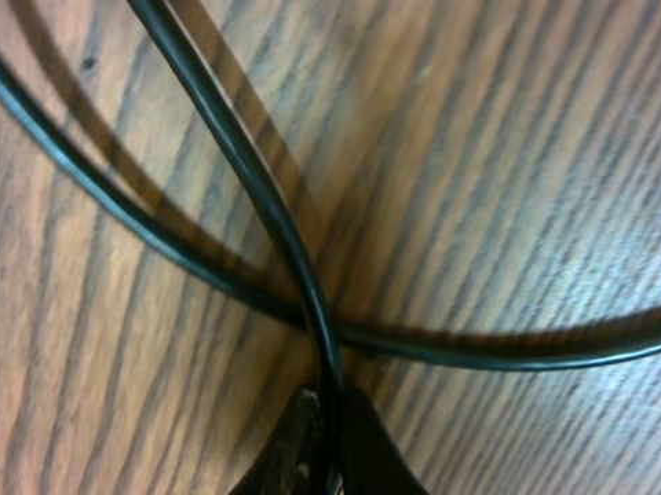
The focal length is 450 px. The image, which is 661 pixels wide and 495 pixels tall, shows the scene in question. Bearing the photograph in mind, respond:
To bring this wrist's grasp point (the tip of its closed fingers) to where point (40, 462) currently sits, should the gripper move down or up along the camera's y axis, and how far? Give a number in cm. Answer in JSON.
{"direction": "down", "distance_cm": 1.9}

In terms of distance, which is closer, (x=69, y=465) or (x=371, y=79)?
(x=371, y=79)

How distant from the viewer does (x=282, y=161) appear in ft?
0.270

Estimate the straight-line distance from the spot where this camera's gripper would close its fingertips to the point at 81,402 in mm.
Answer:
61

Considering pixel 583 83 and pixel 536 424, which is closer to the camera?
pixel 583 83

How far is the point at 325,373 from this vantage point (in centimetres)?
8.9

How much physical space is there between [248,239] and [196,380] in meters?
0.036

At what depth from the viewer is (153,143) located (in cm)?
8.4

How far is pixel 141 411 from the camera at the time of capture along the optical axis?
0.104m

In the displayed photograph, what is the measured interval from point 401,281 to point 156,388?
2.37 inches

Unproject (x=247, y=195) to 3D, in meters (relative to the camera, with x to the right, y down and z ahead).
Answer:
(-0.016, -0.010, 0.085)

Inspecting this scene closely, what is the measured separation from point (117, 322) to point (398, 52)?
0.078m

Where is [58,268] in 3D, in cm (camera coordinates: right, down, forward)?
(-5.7, 0.4, 9.4)

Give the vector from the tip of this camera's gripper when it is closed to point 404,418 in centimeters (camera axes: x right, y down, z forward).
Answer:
(1.4, 0.3, 0.1)

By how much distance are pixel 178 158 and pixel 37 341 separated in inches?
2.20

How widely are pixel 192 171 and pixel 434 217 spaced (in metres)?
0.046

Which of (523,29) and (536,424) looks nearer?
(523,29)

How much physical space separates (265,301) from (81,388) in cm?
5.1

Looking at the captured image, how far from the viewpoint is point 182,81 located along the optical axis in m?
0.078

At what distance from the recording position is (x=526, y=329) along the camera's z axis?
0.284 feet

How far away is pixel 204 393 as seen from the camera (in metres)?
0.100

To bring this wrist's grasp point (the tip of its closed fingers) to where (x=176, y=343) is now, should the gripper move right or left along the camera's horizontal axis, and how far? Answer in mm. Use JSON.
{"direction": "left", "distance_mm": 35}

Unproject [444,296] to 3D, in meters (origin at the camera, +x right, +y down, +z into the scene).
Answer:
(0.022, 0.009, 0.086)

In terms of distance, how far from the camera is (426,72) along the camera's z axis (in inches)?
2.94

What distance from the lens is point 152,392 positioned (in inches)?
4.00
